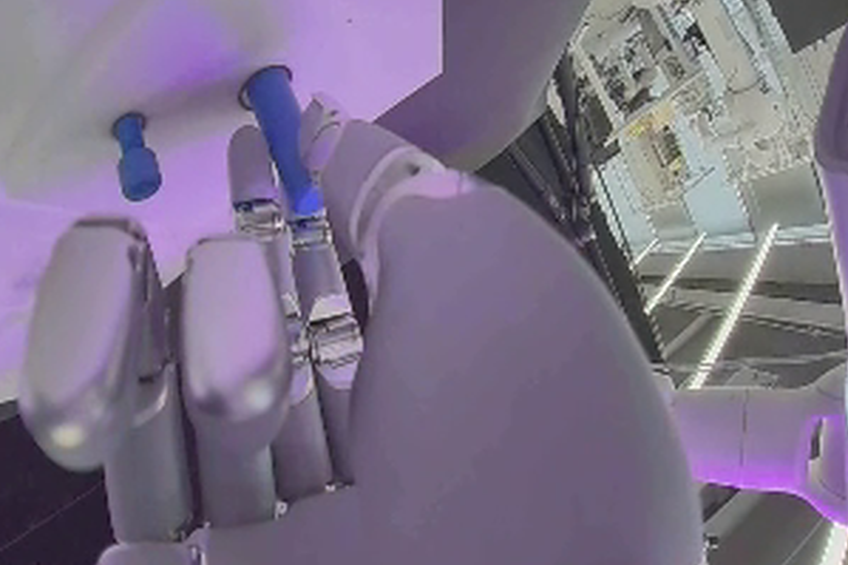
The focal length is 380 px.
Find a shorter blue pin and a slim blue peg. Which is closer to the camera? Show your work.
Shorter blue pin: at (137, 157), depth: about 9.9 cm
Slim blue peg: at (282, 137), depth: about 12.8 cm
Compare the depths: 9.9 < 12.8
Closer: shorter blue pin
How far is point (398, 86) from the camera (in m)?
0.220
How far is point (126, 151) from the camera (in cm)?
9.9
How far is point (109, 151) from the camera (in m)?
0.109
